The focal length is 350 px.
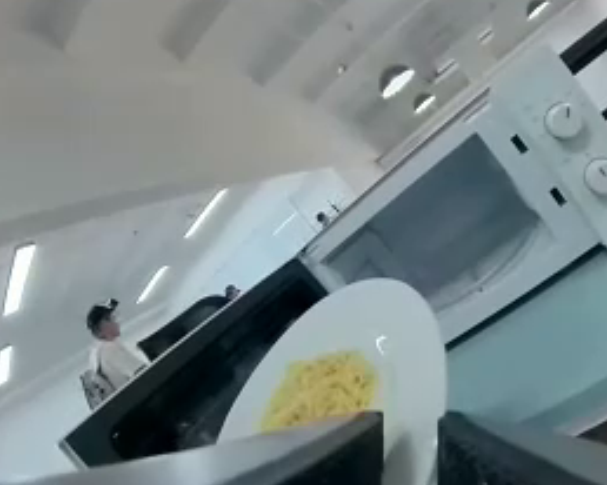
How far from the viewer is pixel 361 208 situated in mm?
466

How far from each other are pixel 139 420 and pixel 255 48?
455.0 cm

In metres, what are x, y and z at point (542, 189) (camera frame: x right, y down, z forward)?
(0.282, -0.065, 0.356)

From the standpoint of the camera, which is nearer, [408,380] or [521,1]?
[408,380]

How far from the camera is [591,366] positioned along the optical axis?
0.23 m

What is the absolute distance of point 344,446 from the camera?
0.09 m

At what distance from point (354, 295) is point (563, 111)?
308mm

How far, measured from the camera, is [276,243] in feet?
19.32

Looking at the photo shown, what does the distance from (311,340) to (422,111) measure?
20.421 feet

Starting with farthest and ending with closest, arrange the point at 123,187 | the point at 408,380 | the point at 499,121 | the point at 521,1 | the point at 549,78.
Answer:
the point at 521,1 → the point at 123,187 → the point at 499,121 → the point at 549,78 → the point at 408,380

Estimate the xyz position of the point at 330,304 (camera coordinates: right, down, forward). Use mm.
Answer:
(13, 32, 182)

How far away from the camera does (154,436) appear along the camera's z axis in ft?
0.96

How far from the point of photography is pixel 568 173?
1.025ft

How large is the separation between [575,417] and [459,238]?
1.592 feet

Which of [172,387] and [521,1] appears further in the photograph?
[521,1]

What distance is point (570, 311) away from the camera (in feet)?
1.04

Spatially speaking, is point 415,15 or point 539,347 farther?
point 415,15

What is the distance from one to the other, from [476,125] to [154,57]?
12.773 feet

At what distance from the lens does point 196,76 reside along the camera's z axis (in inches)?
152.24

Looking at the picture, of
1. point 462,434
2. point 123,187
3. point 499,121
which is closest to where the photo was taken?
point 462,434

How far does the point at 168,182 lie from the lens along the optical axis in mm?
2896

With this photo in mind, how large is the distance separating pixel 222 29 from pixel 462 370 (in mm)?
4165

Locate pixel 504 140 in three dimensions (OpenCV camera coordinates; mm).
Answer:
(231, -123, 360)
